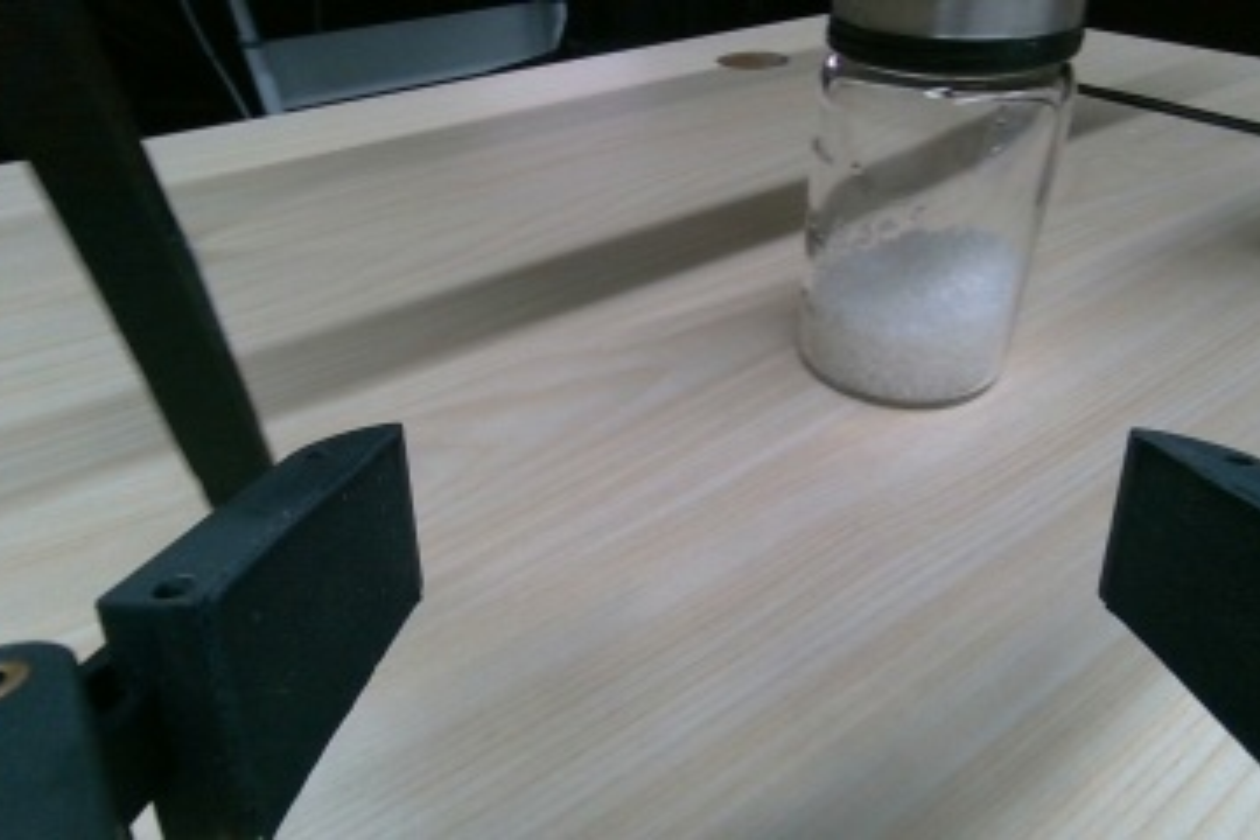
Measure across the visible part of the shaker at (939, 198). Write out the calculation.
Actual size ≈ 6.7 cm
Endpoints: (811, 184), (1044, 210)
Size in pixels = √((1044 - 811)² + (210 - 184)²) = 234 px
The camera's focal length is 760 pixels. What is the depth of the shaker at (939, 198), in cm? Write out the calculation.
Depth = focal length × actual size / size in pixels = 760 × 6.7 / 234 = 21.8 cm
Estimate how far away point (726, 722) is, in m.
0.15
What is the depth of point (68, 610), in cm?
18.1
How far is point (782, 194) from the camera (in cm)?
38.3
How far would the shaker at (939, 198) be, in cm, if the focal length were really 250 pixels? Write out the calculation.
Depth = focal length × actual size / size in pixels = 250 × 6.7 / 234 = 7.2 cm
